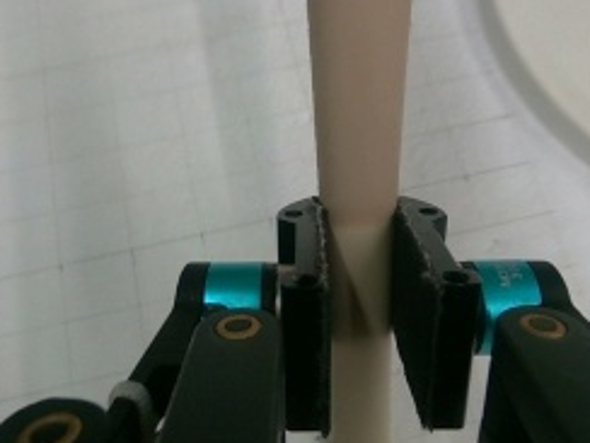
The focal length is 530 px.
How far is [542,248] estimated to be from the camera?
176 millimetres

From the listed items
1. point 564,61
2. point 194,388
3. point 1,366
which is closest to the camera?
point 194,388

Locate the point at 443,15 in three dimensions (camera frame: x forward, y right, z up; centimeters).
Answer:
(20.7, 5.9, 8.1)

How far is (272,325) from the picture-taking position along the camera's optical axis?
0.228 feet

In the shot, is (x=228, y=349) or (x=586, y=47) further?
(x=586, y=47)

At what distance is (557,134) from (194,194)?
131 mm

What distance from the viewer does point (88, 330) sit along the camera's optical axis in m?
0.17

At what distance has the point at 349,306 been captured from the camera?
0.10 meters

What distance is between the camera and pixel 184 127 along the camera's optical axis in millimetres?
192

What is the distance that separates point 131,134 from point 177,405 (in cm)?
15.2

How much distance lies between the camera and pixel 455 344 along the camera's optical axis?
7.5cm

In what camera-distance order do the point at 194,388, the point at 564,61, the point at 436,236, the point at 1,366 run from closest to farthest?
the point at 194,388
the point at 436,236
the point at 1,366
the point at 564,61

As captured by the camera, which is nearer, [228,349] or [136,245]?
[228,349]

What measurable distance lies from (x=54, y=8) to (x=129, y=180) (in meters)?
0.08

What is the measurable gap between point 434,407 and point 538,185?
0.13 metres

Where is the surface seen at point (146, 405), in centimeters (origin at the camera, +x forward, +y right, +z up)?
(6.7, -1.9, -2.3)

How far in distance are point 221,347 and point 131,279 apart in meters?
0.12

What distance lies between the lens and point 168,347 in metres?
0.08

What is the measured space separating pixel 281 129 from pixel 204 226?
0.148 ft

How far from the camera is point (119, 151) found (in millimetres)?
189

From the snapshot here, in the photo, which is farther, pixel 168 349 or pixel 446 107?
pixel 446 107

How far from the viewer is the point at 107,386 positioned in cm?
16.3

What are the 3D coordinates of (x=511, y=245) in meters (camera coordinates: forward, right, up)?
(0.176, 0.073, -0.008)
